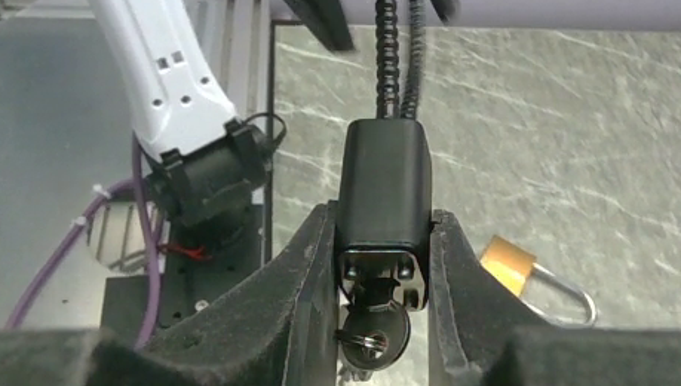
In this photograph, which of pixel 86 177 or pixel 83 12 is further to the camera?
pixel 83 12

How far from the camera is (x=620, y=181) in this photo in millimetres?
650

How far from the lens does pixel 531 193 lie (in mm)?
636

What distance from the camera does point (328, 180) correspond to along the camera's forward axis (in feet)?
2.082

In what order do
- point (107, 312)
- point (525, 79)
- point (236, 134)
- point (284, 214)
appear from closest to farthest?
point (236, 134), point (107, 312), point (284, 214), point (525, 79)

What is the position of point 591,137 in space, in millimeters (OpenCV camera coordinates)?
(275, -60, 678)

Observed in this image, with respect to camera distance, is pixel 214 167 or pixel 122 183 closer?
pixel 214 167

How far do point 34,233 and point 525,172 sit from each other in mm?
459

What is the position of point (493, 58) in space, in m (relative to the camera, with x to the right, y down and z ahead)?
(0.179, -0.157, 0.731)

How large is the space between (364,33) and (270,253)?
29.5 cm

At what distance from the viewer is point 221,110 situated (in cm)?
45.8

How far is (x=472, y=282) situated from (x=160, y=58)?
36.3 cm

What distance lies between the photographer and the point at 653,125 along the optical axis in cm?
69.1

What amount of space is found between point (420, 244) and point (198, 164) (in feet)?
1.186

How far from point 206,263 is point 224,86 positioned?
0.673 feet

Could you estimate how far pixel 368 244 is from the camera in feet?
0.404

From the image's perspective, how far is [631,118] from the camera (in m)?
0.695

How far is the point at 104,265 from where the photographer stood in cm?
57.5

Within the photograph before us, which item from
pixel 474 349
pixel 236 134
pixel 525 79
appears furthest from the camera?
pixel 525 79

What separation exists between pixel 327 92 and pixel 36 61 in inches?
11.73

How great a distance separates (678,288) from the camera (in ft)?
1.931

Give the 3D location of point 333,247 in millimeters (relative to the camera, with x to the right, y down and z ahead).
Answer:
(-1, 10, 125)
